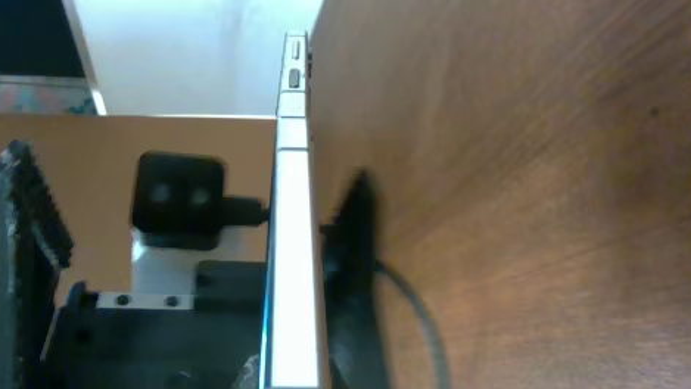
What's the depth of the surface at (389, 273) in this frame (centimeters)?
The estimated depth of the surface at (389, 273) from the camera is 48.5 cm.
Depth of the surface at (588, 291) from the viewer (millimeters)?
In camera coordinates, the surface at (588, 291) has a depth of 253 mm.
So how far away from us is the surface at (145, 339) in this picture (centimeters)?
The z-distance from the camera to the surface at (145, 339) is 17.7 cm.
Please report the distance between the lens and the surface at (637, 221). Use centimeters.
Relative to the camera, the surface at (637, 221) sits at a depth of 22.9 cm.
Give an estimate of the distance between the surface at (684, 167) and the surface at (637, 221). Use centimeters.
A straight line from the surface at (684, 167) to the surface at (637, 221) would be 3.1 cm long.
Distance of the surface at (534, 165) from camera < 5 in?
No.
